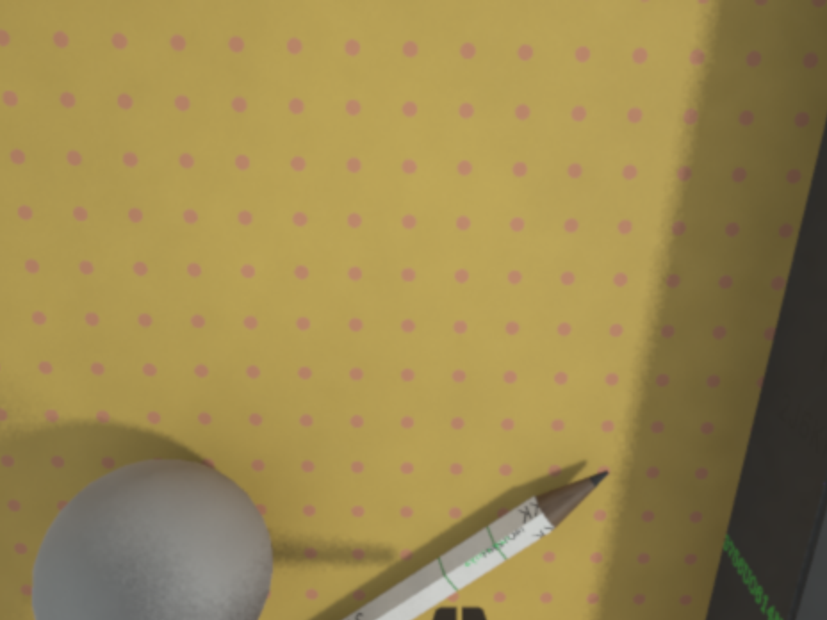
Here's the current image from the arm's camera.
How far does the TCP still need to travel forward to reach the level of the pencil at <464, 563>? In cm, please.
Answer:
~1.2 centimeters.
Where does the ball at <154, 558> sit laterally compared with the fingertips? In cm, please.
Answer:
Left 5.2 centimeters.
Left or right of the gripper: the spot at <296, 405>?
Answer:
Left.
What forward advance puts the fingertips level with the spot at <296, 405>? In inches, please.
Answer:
~0.8 inches.
